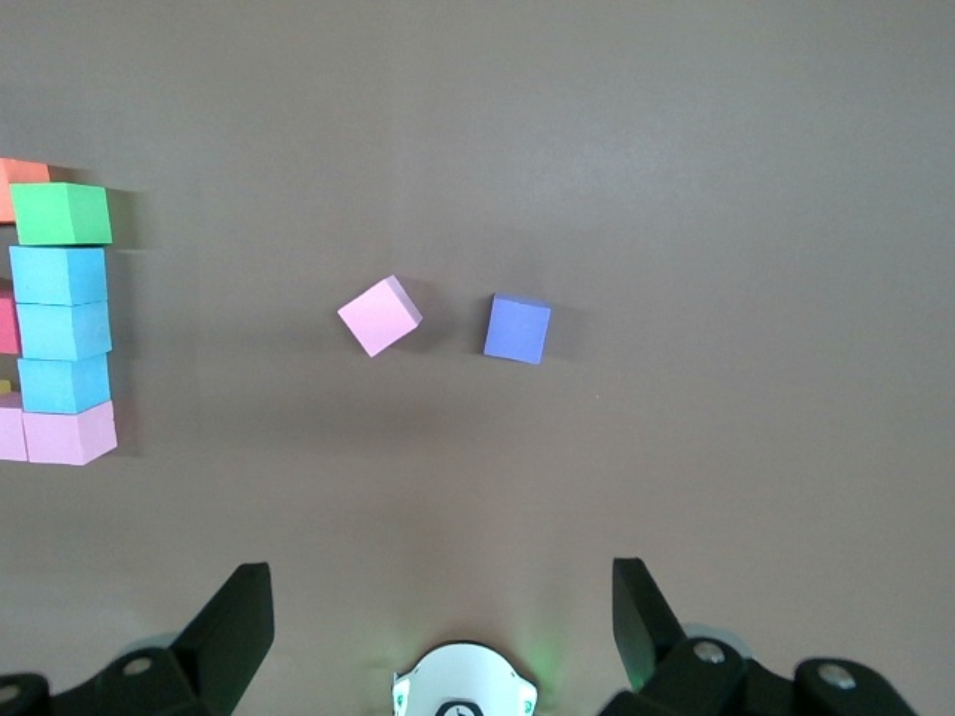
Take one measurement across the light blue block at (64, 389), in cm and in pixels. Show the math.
Actual span ≈ 5.9 cm
Edge pixels: (63, 362), (66, 414)
Span in pixels = √((66 - 63)² + (414 - 362)²) = 52 px
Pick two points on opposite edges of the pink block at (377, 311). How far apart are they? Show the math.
Actual span ≈ 5.6 cm
Edge pixels: (365, 293), (396, 338)
Span in pixels = √((396 - 365)² + (338 - 293)²) = 55 px
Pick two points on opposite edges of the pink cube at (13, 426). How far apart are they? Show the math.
Actual span ≈ 7.7 cm
Edge pixels: (13, 393), (13, 460)
Span in pixels = 460 - 393 = 67 px
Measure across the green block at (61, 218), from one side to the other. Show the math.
Actual span ≈ 6.3 cm
Edge pixels: (60, 182), (62, 244)
Span in pixels = √((62 - 60)² + (244 - 182)²) = 62 px
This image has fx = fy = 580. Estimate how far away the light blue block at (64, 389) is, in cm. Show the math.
Depth = focal length × actual span / span in pixels = 580 × 5.9 / 52 = 65.8 cm
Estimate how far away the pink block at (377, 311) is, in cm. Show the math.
Depth = focal length × actual span / span in pixels = 580 × 5.6 / 55 = 59.1 cm
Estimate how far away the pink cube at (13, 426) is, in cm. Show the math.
Depth = focal length × actual span / span in pixels = 580 × 7.7 / 67 = 66.7 cm
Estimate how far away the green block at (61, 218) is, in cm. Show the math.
Depth = focal length × actual span / span in pixels = 580 × 6.3 / 62 = 58.9 cm
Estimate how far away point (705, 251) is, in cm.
63.0
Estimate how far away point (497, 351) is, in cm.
60.3
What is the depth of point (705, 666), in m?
0.100
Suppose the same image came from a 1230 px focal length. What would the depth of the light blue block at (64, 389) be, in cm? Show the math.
Depth = focal length × actual span / span in pixels = 1230 × 5.9 / 52 = 139.6 cm
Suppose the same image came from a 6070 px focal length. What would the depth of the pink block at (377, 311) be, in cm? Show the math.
Depth = focal length × actual span / span in pixels = 6070 × 5.6 / 55 = 618.0 cm
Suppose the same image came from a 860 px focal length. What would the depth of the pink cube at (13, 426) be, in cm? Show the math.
Depth = focal length × actual span / span in pixels = 860 × 7.7 / 67 = 98.8 cm
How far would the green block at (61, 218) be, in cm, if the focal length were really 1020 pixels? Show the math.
Depth = focal length × actual span / span in pixels = 1020 × 6.3 / 62 = 103.6 cm
